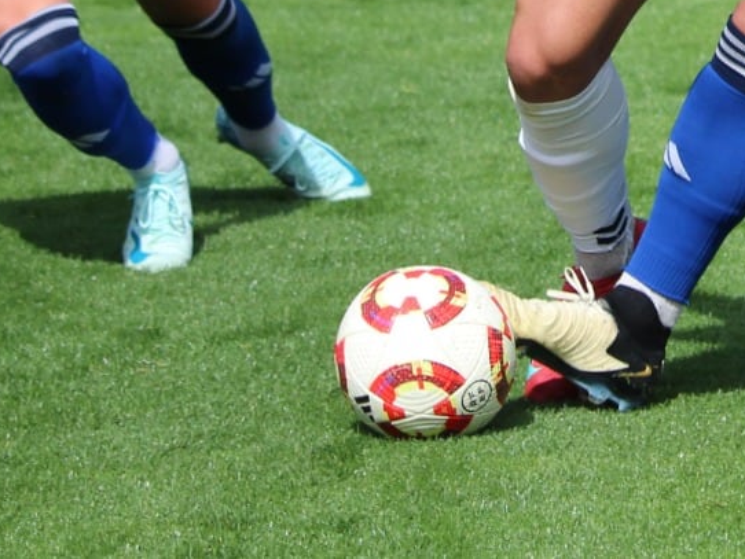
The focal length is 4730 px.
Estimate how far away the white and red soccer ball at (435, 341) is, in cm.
805.5
